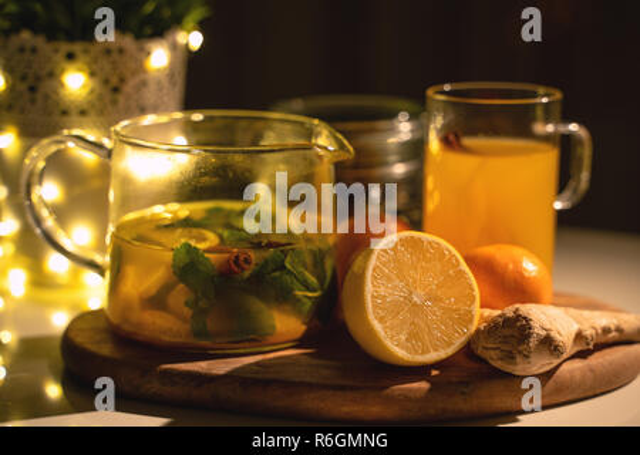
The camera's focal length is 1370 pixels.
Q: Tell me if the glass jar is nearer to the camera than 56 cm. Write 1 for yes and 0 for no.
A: 0
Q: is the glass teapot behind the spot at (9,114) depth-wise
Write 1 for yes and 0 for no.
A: 0
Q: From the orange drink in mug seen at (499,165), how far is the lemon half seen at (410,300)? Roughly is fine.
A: approx. 12 cm
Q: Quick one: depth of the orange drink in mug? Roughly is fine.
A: approx. 75 cm
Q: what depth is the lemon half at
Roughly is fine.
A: approx. 66 cm
